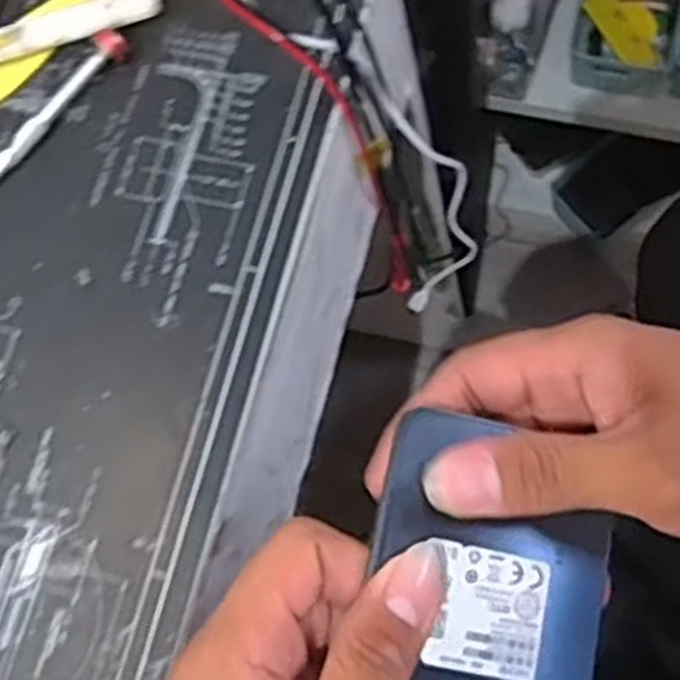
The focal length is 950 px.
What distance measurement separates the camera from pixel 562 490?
27.6cm

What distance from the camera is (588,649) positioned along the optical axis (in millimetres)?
297

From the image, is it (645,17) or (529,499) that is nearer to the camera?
(529,499)

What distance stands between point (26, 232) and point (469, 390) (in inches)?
9.37

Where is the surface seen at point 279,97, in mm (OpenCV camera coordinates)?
(-28, -114, 440)

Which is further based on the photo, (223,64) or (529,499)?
(223,64)

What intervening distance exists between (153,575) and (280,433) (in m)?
0.091

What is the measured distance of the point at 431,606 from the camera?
283 mm

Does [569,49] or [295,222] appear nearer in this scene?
[295,222]

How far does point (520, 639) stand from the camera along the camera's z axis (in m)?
0.293

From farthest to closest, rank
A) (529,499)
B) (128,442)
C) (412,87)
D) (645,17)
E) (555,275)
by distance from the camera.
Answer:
(555,275), (645,17), (412,87), (128,442), (529,499)

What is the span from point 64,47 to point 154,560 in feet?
0.804

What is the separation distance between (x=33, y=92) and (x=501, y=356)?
284 millimetres

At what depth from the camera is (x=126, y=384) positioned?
41.9cm

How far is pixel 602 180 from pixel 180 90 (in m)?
0.759

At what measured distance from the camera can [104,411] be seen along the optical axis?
1.369 feet

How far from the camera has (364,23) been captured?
17.50 inches

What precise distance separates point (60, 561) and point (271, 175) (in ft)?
0.600

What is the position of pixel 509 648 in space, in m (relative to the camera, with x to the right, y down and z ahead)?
(0.052, 0.092, 0.292)

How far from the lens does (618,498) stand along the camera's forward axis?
0.272m

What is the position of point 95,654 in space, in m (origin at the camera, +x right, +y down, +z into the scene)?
(-0.092, 0.119, 0.392)

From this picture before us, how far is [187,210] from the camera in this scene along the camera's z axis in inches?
17.17

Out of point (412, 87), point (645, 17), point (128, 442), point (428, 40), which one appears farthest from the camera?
point (645, 17)
